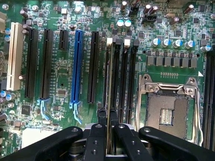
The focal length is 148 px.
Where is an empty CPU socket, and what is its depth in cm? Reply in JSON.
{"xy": [168, 113], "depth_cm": 18.1}
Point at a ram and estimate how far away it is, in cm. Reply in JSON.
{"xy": [108, 83], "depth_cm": 18.6}
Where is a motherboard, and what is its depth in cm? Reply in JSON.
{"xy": [61, 83], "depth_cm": 19.2}
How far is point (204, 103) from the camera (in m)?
0.179
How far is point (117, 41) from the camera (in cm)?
17.0
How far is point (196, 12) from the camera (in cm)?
18.2
